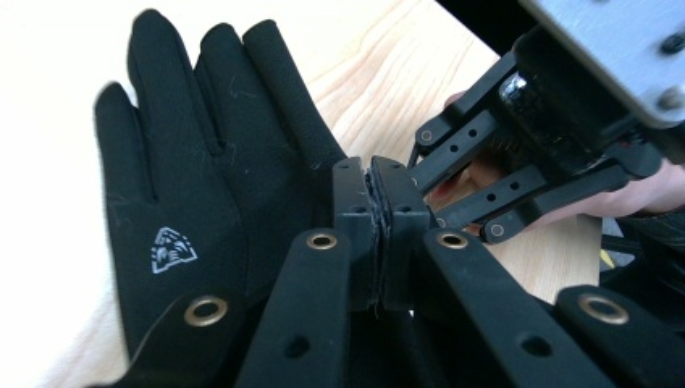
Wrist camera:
How far is the spot at [256, 133] from where the picture was taken? Answer in a sentence.
Answer: The spot at [256, 133] lies at roughly 18 cm from the camera.
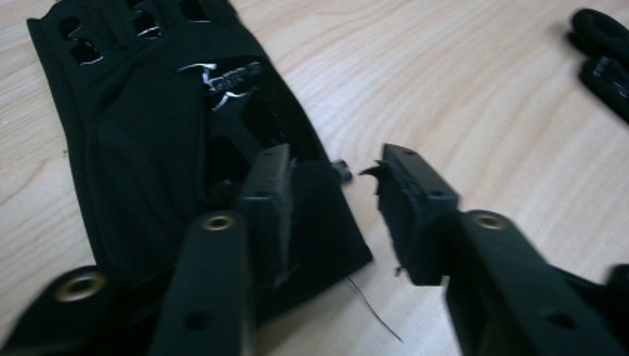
How far is the spot at [518, 14] from where the picture was taken? Answer in a sentence.
Answer: The spot at [518, 14] lies at roughly 20 cm from the camera.
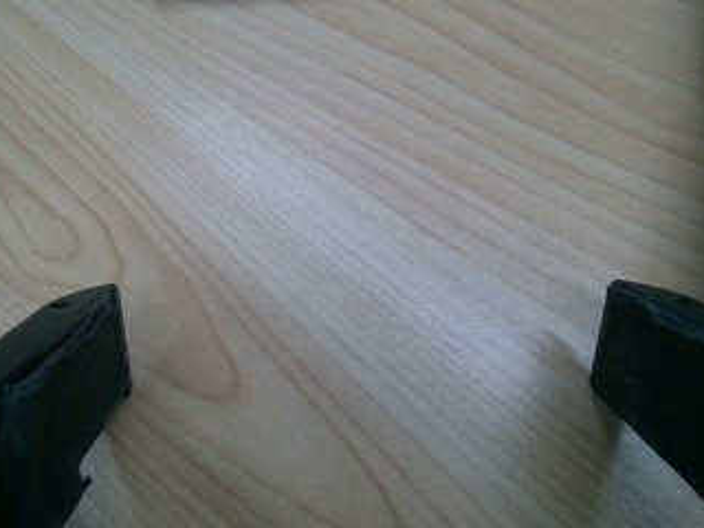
How far is the spot at [553, 161] from where the picture was taken? Answer in a sentence.
Answer: The spot at [553, 161] lies at roughly 13 cm from the camera.
